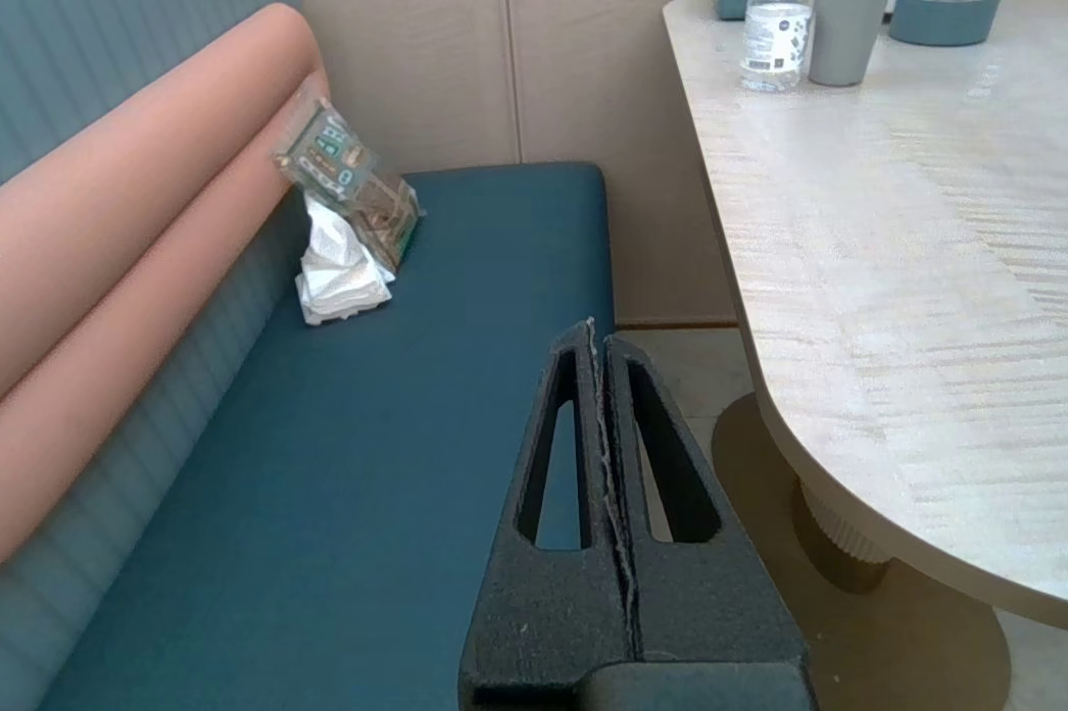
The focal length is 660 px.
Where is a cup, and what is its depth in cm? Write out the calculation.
Location: (845, 49)
Opposite edges: (812, 39), (873, 44)
Apparent size = √((873 − 812)² + (44 − 39)²) = 61 px
Physical size ≈ 6.7 cm
Depth = focal length × physical size / apparent size = 660 × 6.7 / 61 = 72.5 cm
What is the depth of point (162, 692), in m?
0.60
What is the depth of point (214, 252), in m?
0.84
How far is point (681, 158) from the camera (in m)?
1.47
